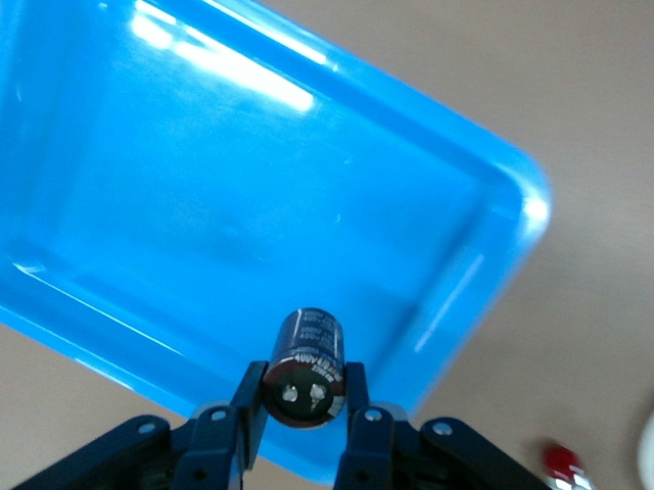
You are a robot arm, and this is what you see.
Camera distance of the spot at (108, 55)? In m, please. No need to be exact. Roughly 0.25 m
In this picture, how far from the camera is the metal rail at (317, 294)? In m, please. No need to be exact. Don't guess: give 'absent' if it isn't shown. absent
